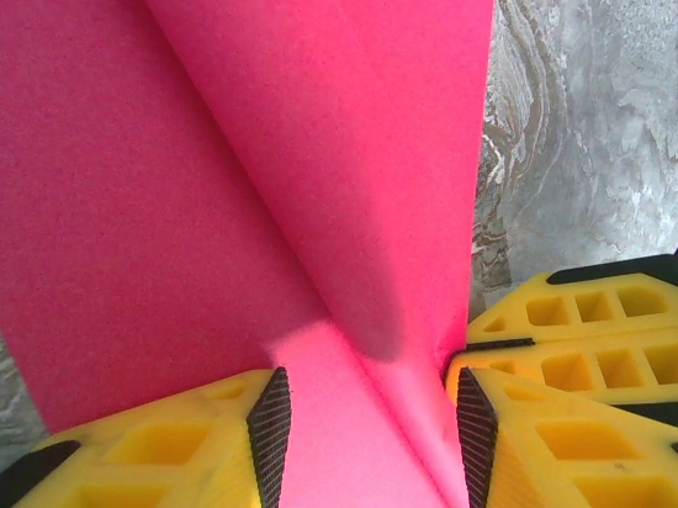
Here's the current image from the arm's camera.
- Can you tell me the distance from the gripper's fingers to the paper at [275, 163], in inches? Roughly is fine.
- About 2 in from the paper at [275, 163].
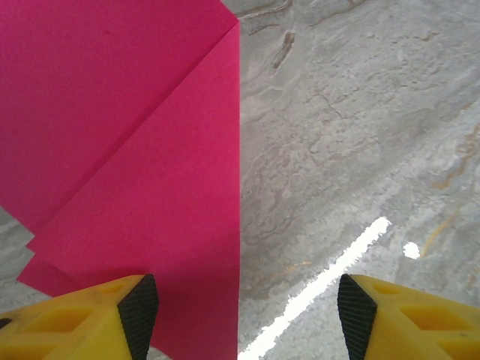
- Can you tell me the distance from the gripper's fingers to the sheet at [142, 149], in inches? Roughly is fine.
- About 2 in from the sheet at [142, 149].
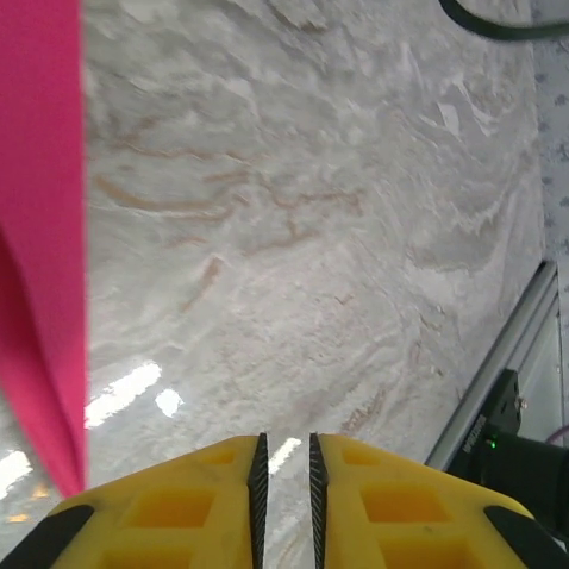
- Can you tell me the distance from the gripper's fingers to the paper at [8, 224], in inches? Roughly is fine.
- About 3 in from the paper at [8, 224].
